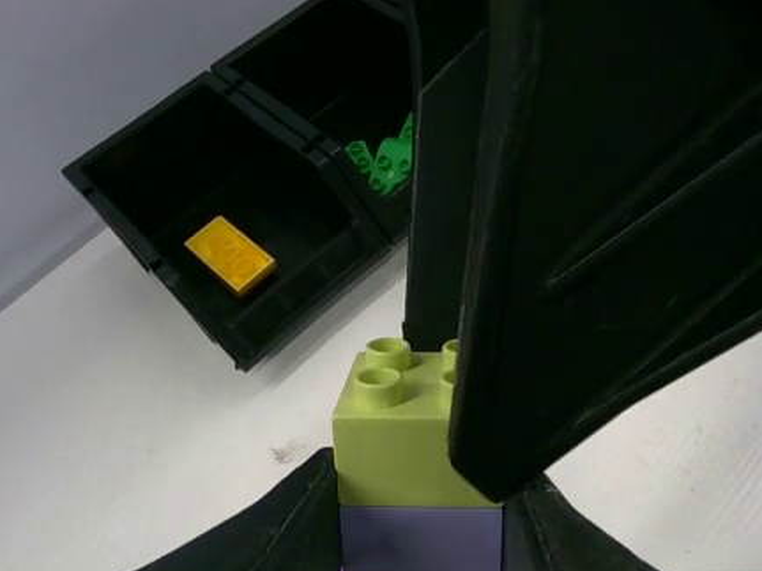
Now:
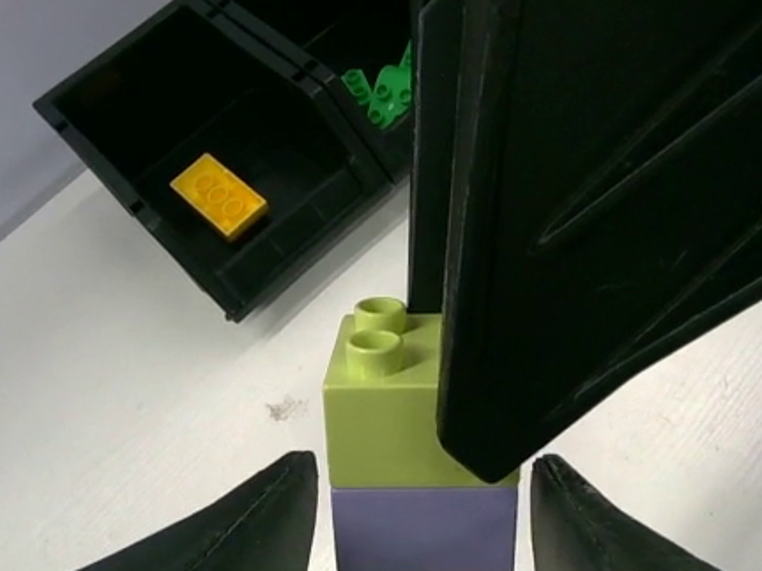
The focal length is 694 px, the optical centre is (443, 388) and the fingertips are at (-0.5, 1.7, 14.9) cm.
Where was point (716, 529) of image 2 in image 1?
[692, 565]
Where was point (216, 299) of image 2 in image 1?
[227, 349]
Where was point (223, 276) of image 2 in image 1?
[234, 328]
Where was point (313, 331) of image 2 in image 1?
[317, 379]
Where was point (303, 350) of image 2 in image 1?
[307, 398]
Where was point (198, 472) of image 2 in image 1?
[206, 512]
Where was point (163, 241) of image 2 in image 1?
[179, 295]
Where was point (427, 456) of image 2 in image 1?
[426, 479]
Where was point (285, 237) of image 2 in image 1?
[291, 293]
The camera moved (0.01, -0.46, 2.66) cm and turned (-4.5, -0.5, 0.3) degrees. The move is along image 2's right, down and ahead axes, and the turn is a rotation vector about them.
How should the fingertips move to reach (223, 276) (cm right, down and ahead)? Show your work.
In image 1: (234, 328)
Lens distortion: small
Corrected for the turn = (234, 328) rotated by (4.5, 0.5, -0.3) degrees = (238, 274)
Disparity in x = 238 - 223 = 15 px
Pixels from centre = 238 - 443 = -205 px
Depth = (focal length · move right - pixels from centre · move ahead) / disparity = (694 · 0.01 - (-205) · 2.66) / 15 = (6.94 - (-545.3)) / 15 = 552.24 / 15 = 36.8 cm
Right of the camera = (x - centre x) · depth / focal length = (223 - 443) · 36.8 / 694 = -11.7 cm
Down from the camera = (y - centre y) · depth / focal length = (276 - 388) · 36.8 / 694 = -5.9 cm
From the fingertips = (right, down, depth) - fingertips = (-11.7, -5.9, 36.8) - (-0.5, 1.7, 14.9) = (-11.2, -7.6, 21.9) cm
Between the fingers? no
